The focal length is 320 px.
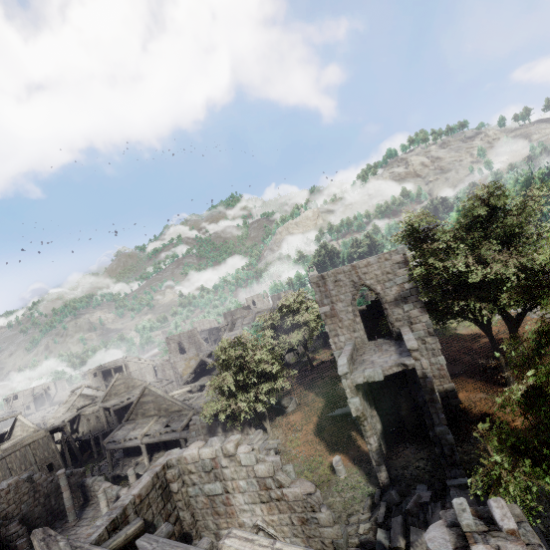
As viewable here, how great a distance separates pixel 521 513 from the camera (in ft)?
18.0

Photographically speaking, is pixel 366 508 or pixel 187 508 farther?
pixel 366 508

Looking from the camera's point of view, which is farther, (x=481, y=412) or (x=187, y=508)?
(x=481, y=412)

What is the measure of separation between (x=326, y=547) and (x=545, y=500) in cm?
886

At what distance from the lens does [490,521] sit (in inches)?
217

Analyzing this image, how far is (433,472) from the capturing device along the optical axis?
15.4m

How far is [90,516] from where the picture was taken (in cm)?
2351

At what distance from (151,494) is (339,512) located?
30.5ft

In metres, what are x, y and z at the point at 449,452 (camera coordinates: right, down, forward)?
(7.61, 7.88, 14.09)

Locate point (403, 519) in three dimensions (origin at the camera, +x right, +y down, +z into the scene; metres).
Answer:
(4.96, 9.61, 12.42)

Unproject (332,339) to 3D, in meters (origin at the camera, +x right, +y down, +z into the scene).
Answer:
(3.67, 4.31, 20.70)

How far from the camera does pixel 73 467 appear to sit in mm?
34755

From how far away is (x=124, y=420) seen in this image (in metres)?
30.6

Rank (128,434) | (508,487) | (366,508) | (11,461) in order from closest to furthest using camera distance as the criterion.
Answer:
(508,487) < (366,508) < (128,434) < (11,461)

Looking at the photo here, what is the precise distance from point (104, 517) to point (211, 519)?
3.89 m

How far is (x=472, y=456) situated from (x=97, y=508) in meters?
27.1

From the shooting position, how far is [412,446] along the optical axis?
17.5 m

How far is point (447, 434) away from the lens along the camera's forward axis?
46.8 feet

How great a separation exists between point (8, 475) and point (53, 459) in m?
4.42

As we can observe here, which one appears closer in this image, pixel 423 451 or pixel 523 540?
pixel 523 540

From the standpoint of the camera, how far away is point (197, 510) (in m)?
11.5

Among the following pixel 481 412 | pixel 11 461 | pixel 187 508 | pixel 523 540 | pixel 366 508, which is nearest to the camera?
pixel 523 540

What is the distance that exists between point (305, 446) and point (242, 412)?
462 cm
